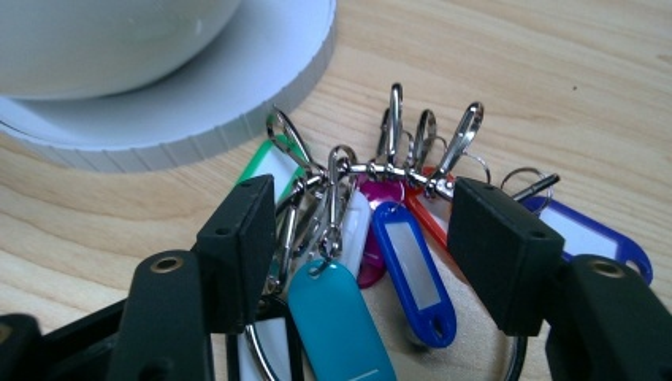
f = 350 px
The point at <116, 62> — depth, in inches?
3.8 in
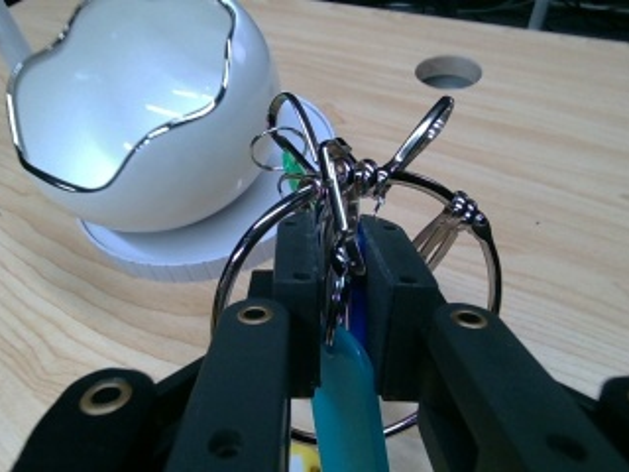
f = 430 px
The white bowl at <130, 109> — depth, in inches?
10.0 in
